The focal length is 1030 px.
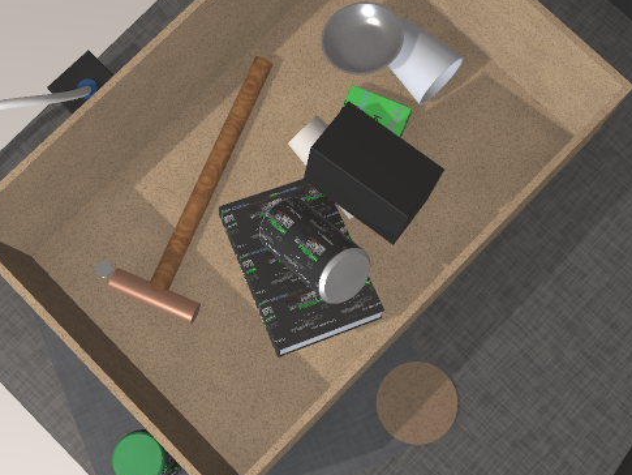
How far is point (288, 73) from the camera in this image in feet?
4.312

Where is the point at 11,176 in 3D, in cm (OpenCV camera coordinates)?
(-31.7, -6.3, 108.2)

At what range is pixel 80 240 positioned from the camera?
1290mm

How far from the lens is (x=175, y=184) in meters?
1.296

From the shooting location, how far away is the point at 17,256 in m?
1.195

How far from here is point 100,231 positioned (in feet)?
4.234

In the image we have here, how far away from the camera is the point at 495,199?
127.5cm

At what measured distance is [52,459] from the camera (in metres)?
2.116

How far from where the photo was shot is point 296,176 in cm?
129.1

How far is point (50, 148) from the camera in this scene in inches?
42.95

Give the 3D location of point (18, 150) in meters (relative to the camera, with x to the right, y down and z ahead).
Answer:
(-0.376, -0.110, 1.316)

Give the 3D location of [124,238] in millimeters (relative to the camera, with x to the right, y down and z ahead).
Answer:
(-237, 1, 1288)
